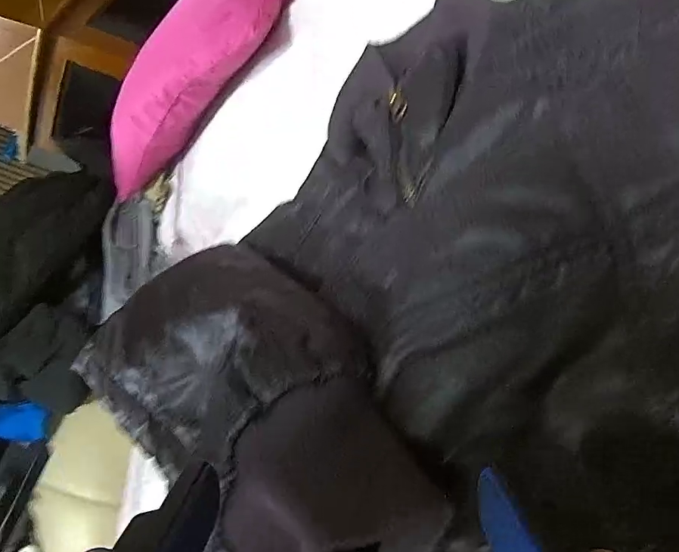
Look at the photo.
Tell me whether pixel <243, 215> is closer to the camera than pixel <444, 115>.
no
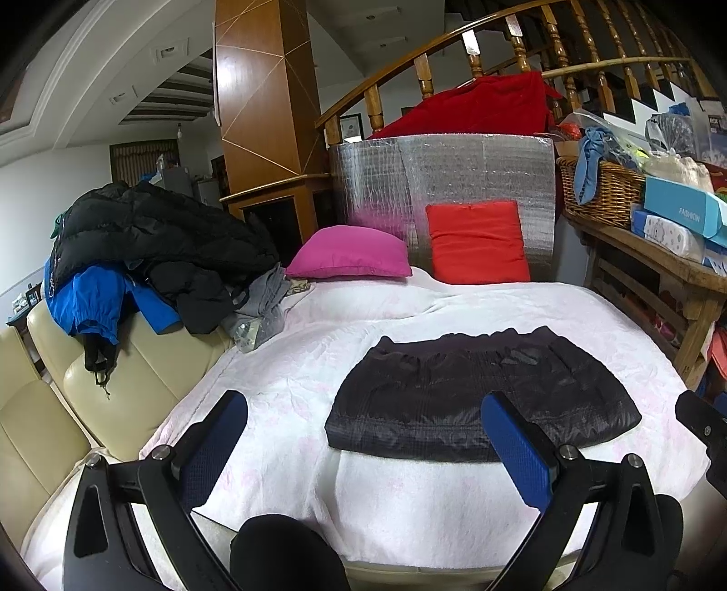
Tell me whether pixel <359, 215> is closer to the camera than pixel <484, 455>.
no
